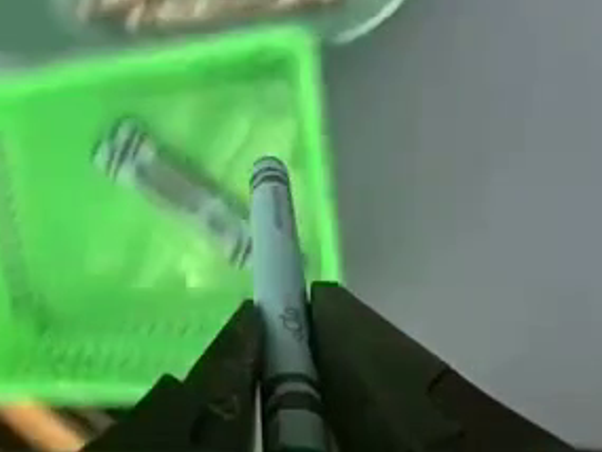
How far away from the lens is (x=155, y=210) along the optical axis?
10.59 inches

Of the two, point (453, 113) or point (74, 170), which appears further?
point (74, 170)

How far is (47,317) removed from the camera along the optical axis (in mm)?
283

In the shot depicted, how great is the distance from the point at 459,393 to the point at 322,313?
0.026 meters

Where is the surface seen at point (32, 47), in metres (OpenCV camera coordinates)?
(-0.097, -0.065, 0.235)

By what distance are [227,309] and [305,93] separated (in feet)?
0.355

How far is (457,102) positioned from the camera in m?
0.244

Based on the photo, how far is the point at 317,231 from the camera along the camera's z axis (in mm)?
207

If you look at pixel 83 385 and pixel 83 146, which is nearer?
pixel 83 385

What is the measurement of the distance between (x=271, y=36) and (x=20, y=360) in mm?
160

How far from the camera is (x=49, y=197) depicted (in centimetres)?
27.7

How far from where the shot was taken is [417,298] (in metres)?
0.263

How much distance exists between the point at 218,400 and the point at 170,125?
0.205 metres

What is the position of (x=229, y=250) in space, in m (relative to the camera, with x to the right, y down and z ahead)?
(-0.028, 0.009, 0.263)

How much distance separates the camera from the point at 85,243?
0.279m

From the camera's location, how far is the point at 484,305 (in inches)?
10.20

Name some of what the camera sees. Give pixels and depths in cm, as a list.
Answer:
- teal crayon (281, 322): 9.4 cm
- bright green basket (113, 227): 27.5 cm
